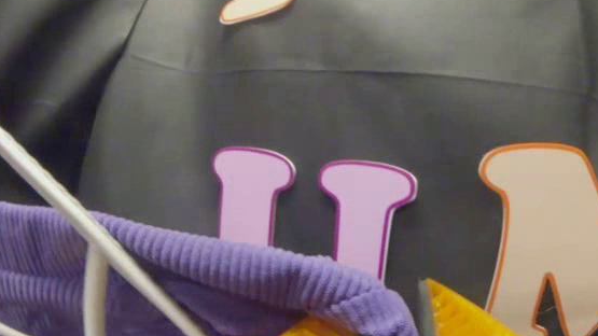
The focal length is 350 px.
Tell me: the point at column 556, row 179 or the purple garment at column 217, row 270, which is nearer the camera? It's the purple garment at column 217, row 270.
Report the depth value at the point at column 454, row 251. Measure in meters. Estimated at 0.358 meters.
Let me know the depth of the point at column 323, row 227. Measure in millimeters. That's 443 millimeters.
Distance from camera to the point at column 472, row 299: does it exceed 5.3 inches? yep
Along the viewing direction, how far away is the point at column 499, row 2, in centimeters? Approximately 37.4 centimeters.
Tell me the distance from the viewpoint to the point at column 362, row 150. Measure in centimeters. Around 43.0 centimeters.
